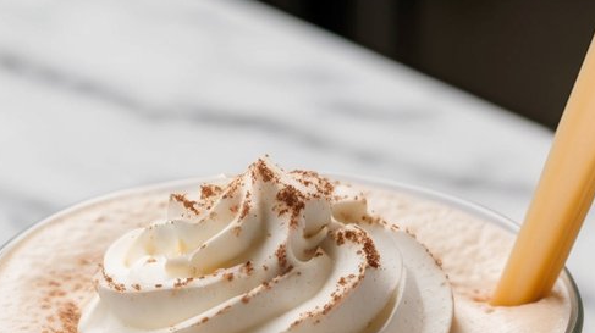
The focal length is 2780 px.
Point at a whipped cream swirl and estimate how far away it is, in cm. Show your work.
Position in the image: (269, 294)
Opposite edges: (97, 294), (451, 294)
Size in the image = 451 - 97 = 354 px
True size: about 4.9 cm
Depth = focal length * true size / size in the image = 2780 * 4.9 / 354 = 38.5 cm
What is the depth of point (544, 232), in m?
0.394
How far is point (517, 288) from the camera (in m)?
0.401
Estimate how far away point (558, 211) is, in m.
0.391
